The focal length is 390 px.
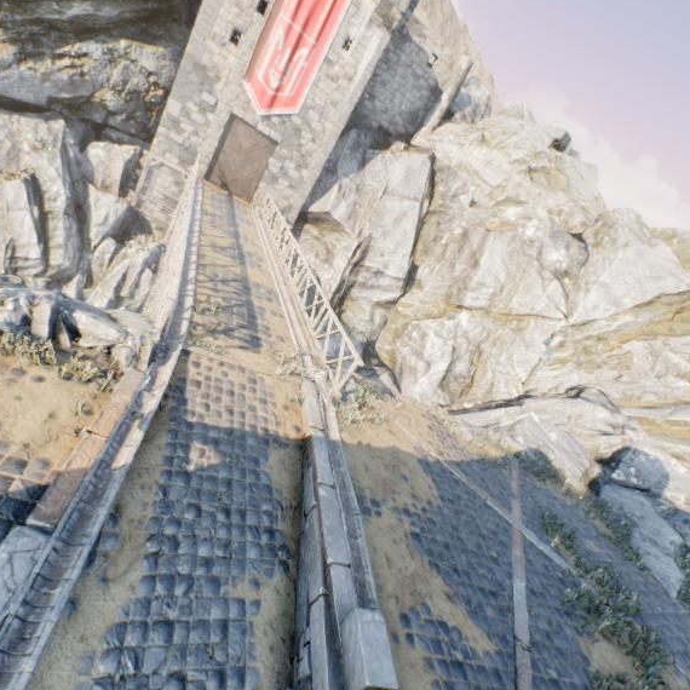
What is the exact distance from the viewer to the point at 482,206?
87.0ft

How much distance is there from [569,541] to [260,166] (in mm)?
23080

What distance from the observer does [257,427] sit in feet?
25.3

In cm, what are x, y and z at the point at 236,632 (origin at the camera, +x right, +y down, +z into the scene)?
(-143, 376, 515)

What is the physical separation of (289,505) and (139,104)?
23605 millimetres

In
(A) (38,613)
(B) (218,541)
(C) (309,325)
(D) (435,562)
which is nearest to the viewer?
(A) (38,613)

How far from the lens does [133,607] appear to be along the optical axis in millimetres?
4695

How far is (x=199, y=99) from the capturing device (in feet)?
66.3

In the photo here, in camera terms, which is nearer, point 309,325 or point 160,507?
point 160,507

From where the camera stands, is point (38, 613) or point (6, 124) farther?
point (6, 124)

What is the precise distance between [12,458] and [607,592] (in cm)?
1180

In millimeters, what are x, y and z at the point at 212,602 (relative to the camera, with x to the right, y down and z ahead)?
(-1777, 3422, 5217)

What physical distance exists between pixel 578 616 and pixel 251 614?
263 inches

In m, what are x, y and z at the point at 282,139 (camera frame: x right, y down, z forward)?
(-3.71, -12.15, 22.41)

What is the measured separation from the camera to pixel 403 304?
85.6ft

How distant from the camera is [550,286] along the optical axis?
2271 cm

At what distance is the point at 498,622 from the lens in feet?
22.0

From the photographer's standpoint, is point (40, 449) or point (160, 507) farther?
point (160, 507)

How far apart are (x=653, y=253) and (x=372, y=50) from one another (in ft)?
64.6

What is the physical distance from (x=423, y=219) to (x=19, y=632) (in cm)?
2675

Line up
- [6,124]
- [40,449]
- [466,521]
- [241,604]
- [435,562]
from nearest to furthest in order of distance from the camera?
[40,449]
[241,604]
[435,562]
[466,521]
[6,124]

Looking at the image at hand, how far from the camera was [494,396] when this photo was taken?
22.0 meters

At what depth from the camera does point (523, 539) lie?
9.28 metres
